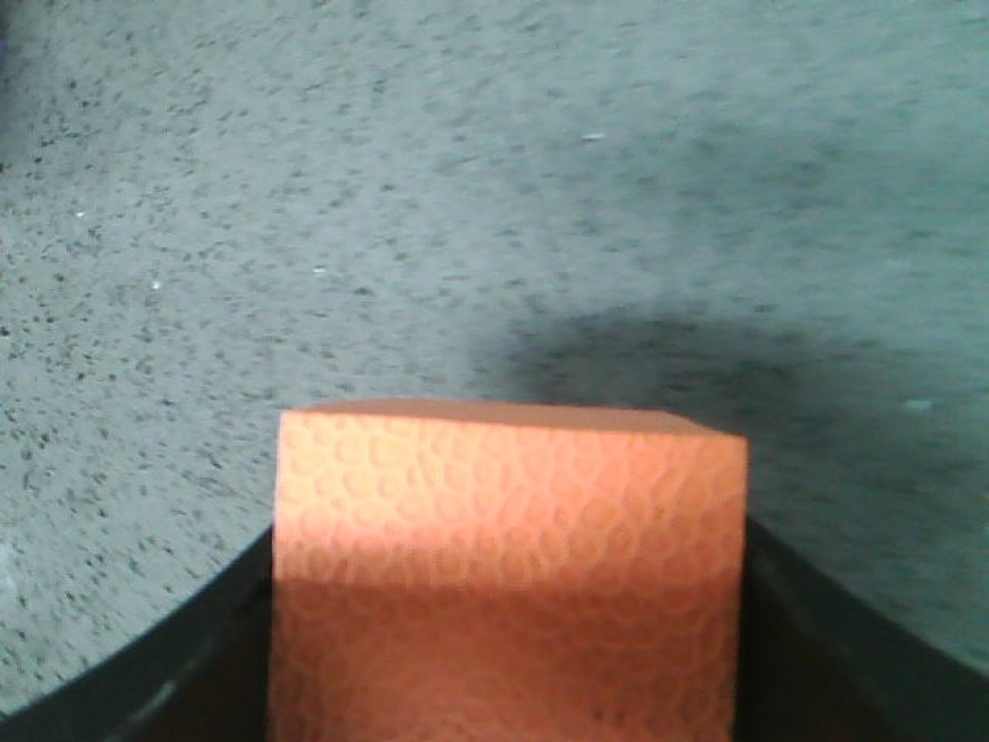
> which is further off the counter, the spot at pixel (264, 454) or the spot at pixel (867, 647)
It's the spot at pixel (867, 647).
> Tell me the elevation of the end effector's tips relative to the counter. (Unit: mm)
I'd estimate 88 mm.
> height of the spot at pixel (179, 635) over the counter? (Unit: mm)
It's 134 mm up.
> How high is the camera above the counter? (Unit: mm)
The camera is at 207 mm.
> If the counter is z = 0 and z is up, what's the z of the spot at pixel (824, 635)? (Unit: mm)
It's 127 mm up.
